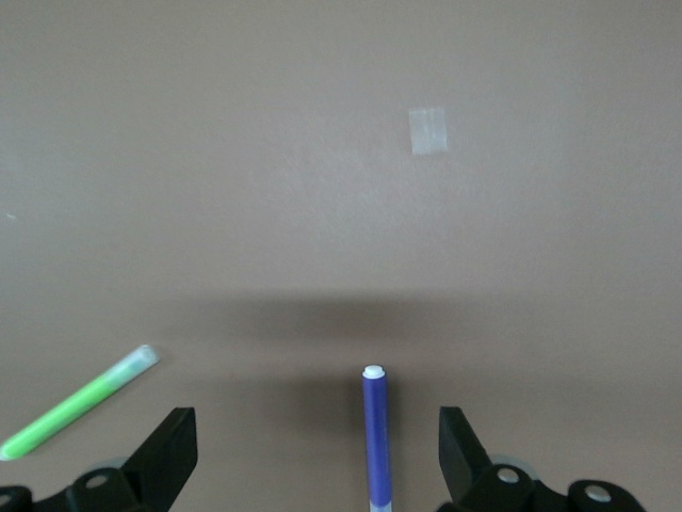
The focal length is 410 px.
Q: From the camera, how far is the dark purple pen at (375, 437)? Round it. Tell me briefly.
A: The camera is 0.28 m from the dark purple pen at (375, 437).
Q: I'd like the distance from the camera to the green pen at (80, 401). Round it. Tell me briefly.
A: 0.30 m or so.
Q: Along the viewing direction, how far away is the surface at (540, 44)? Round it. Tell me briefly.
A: Somewhere near 0.27 m.
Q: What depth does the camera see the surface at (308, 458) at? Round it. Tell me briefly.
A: 0.30 m or so.
